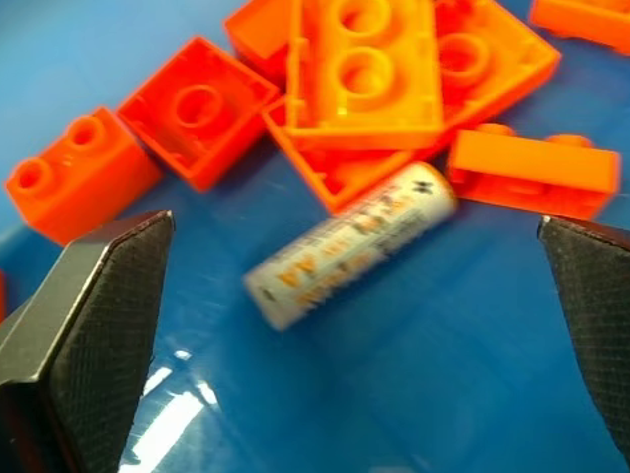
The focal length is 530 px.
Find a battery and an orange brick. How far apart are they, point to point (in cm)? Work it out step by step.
Battery: at (290, 284), depth ≈ 11.8 cm
Orange brick: at (72, 189), depth ≈ 12.6 cm
Offset in the image plane ≈ 5.7 cm
Depth offset = 12.6 - 11.8 = 0.8 cm
Distance = √(offset in the image plane² + depth offset²) = √(5.7² + 0.8²) = 5.8 cm
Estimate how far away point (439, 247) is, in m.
0.126
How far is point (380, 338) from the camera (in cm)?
11.9
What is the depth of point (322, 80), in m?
0.126
